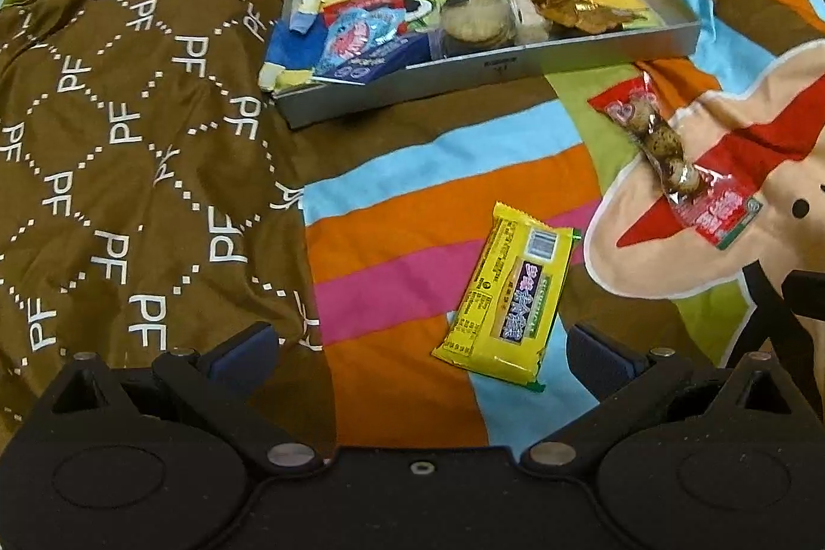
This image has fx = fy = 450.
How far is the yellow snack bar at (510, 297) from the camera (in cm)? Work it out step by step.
True size ≈ 5.0 cm
Edges: (469, 281), (556, 315)
Apparent size = √((556 − 469)² + (315 − 281)²) = 93 px
Depth = focal length × true size ÷ apparent size = 450 × 5.0 ÷ 93 = 24.2 cm
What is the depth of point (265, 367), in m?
0.124
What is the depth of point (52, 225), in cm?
21.6
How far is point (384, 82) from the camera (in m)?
0.298
